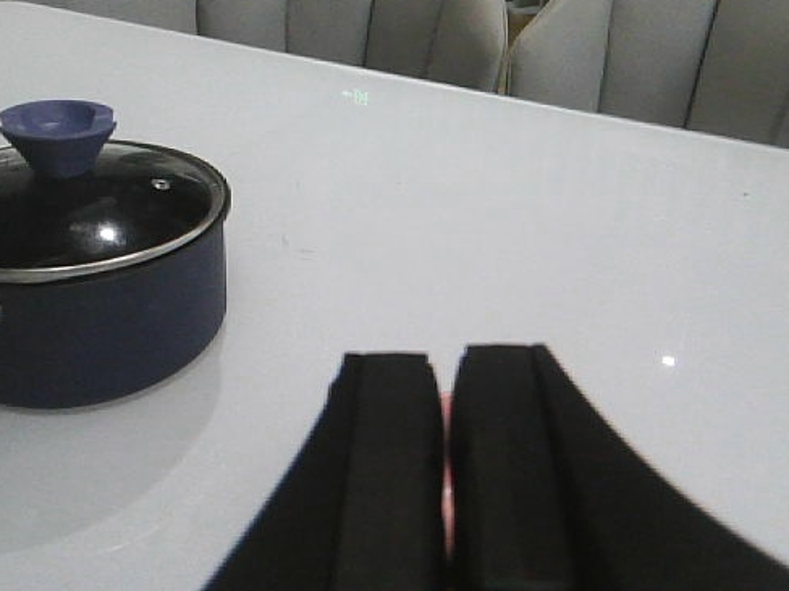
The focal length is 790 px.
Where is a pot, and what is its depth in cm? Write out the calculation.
Location: (71, 244)
Endpoints: (72, 100), (72, 406)
Apparent size = 406 - 100 = 306 px
Physical size ≈ 16.7 cm
Depth = focal length × physical size / apparent size = 790 × 16.7 / 306 = 43.1 cm
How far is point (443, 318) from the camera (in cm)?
51.2
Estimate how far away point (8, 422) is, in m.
0.41
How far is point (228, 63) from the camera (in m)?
0.93
